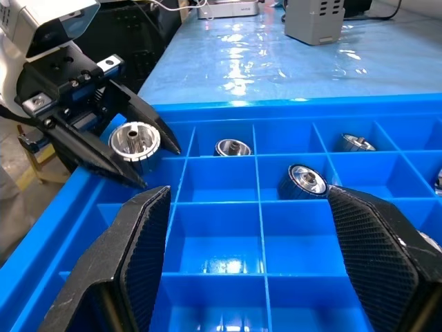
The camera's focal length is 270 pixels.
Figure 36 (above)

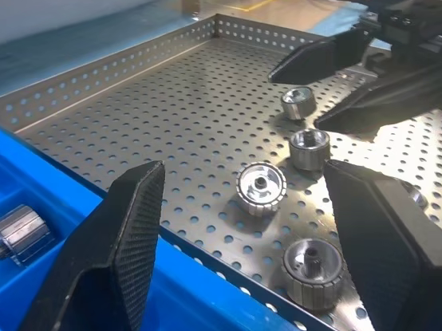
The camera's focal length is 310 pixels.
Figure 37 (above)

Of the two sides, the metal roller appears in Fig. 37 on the right.
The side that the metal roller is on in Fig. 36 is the left.
